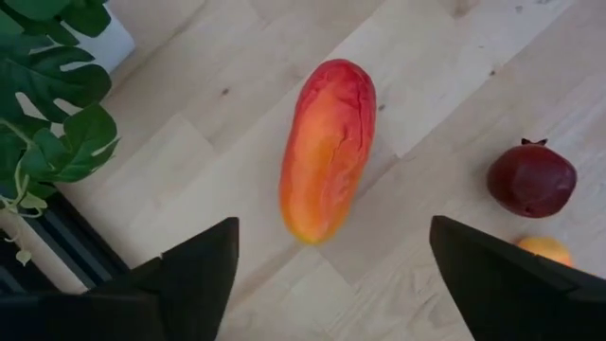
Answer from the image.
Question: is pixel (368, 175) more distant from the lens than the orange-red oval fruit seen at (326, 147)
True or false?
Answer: True

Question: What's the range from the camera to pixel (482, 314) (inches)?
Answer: It's about 3.2 inches away.

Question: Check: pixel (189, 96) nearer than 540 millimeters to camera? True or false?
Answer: True

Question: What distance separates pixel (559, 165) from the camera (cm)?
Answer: Around 18.8 centimeters.

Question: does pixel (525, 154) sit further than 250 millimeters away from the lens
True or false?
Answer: False

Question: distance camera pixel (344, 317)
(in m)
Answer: Looks like 0.235 meters.

